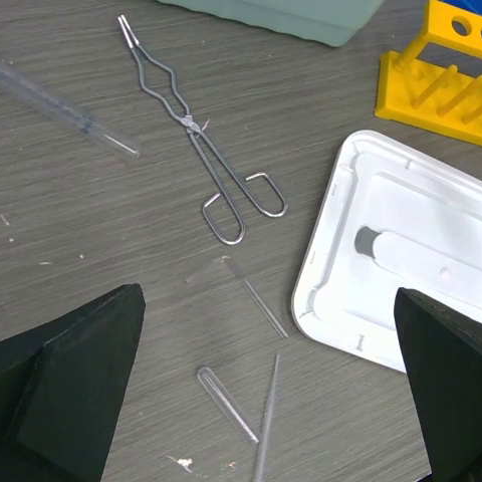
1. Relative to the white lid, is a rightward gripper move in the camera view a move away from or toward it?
toward
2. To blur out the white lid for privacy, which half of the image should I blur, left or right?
right
